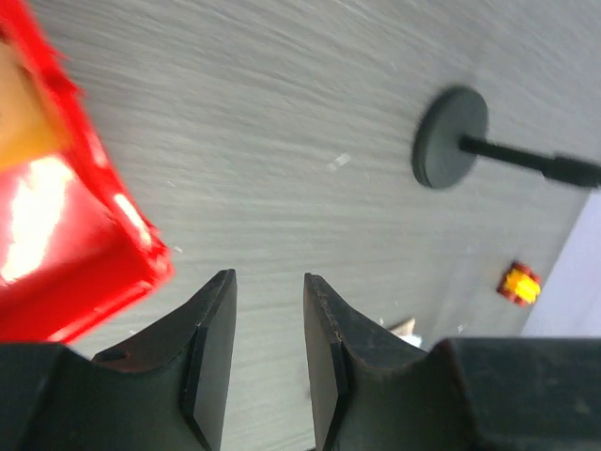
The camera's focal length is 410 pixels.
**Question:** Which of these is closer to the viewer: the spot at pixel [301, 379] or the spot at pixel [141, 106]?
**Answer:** The spot at pixel [141, 106] is nearer.

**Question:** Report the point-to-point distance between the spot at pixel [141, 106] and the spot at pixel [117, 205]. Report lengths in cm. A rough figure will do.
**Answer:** 9 centimeters

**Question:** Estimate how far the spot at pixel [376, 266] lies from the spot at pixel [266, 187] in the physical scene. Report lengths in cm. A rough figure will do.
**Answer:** 19 centimeters

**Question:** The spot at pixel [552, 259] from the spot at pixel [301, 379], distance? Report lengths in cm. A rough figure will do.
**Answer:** It comes to 62 centimeters.

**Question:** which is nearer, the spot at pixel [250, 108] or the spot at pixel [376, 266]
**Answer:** The closer one is the spot at pixel [250, 108].

